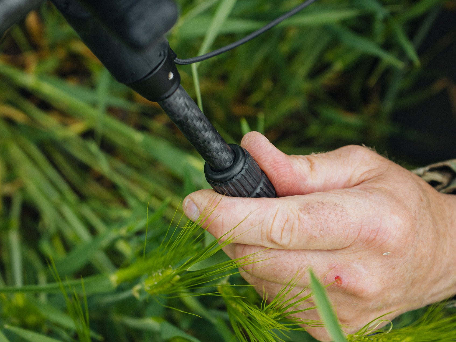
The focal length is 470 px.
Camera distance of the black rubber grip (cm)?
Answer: 25.6 cm
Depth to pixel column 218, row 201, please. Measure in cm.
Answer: 26.5 cm
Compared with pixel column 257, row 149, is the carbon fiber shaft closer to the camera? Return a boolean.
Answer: true
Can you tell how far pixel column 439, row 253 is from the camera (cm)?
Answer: 31.8 cm
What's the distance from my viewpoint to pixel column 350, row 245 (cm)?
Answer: 27.9 cm
